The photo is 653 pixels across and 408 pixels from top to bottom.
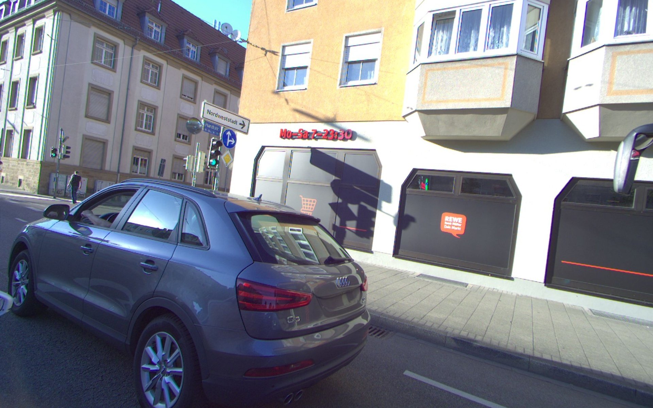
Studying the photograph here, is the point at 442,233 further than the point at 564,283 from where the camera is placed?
Yes

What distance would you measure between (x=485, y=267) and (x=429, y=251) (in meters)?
1.43

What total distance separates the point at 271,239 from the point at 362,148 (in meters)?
7.69

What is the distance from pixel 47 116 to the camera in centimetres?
2105

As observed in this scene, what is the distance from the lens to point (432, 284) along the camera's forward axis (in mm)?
7978

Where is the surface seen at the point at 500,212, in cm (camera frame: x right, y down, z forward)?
(428, -2, 833)

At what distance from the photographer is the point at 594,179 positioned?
292 inches

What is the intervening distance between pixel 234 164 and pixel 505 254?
9.52 m

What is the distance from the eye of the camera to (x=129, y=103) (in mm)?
24866

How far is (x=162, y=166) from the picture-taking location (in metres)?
25.0

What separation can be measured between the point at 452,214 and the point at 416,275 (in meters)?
1.83

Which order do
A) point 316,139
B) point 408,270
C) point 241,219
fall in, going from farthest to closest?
point 316,139 → point 408,270 → point 241,219

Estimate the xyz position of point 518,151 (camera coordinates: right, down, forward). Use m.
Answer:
(4.62, -1.44, 8.13)

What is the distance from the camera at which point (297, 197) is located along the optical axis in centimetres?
1133

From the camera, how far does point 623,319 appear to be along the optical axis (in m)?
6.78

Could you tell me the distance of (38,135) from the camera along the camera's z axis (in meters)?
21.4

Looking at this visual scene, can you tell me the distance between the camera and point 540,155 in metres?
7.89

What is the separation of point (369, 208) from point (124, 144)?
22.6m

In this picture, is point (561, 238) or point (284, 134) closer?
point (561, 238)

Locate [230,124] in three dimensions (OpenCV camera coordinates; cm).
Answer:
(-307, -268, 1056)

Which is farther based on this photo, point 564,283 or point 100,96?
point 100,96

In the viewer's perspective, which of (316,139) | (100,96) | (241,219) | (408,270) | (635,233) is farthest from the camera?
(100,96)

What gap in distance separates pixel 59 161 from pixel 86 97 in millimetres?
5113
